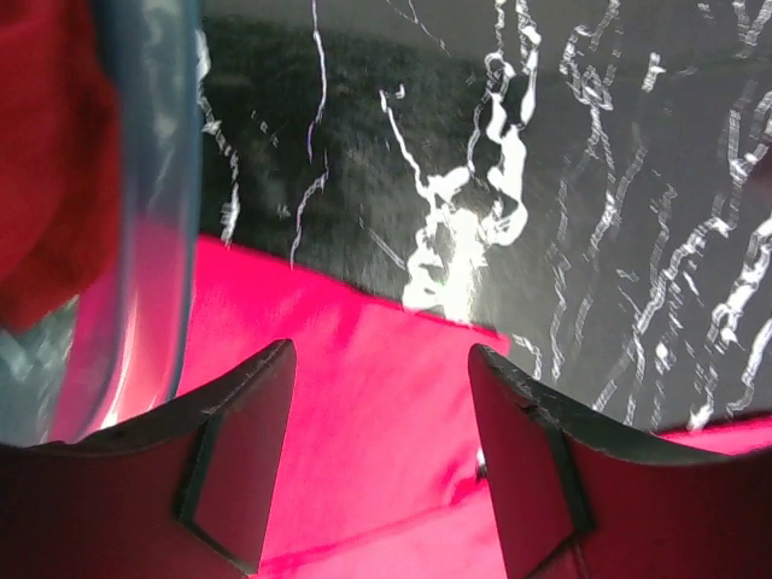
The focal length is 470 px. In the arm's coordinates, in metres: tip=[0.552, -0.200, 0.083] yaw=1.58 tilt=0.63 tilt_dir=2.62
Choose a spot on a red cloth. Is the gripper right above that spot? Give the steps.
Red cloth: pixel (60, 163)
Spot straight below the gripper: (332, 293)
Gap right in the image ≈ -0.092 m
Gap up in the image ≈ 0.056 m
Image right, in the arm's axes = (cos(yaw), sin(yaw)) = (cos(1.58), sin(1.58)) = (-0.009, 1.000)
Image up, in the arm's axes = (-sin(yaw), cos(yaw)) = (-1.000, -0.009)
Move = gap right × image right + gap up × image up = -0.092 × (-0.009, 1.000) + 0.056 × (-1.000, -0.009) = (-0.055, -0.093) m
New position = tip + move = (0.552, -0.200) + (-0.055, -0.093) = (0.497, -0.293) m
Length of the move = √((-0.055)² + (-0.093)²) = 0.108 m
Lined up (within 0.02 m)? 0.108 ≥ 0.02, so no
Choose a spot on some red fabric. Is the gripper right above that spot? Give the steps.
Red fabric: pixel (376, 481)
Spot straight below the gripper: (332, 293)
Gap right in the image ≈ 0.022 m
Gap up in the image ≈ -0.109 m
Image right, in the arm's axes = (cos(yaw), sin(yaw)) = (cos(1.58), sin(1.58)) = (-0.009, 1.000)
Image up, in the arm's axes = (-sin(yaw), cos(yaw)) = (-1.000, -0.009)
Move = gap right × image right + gap up × image up = 0.022 × (-0.009, 1.000) + (-0.109) × (-1.000, -0.009) = (0.109, 0.023) m
New position = tip + move = (0.552, -0.200) + (0.109, 0.023) = (0.661, -0.177) m
Length of the move = √(0.109² + 0.023²) = 0.111 m
Lined up (within 0.02 m)? 0.111 ≥ 0.02, so no
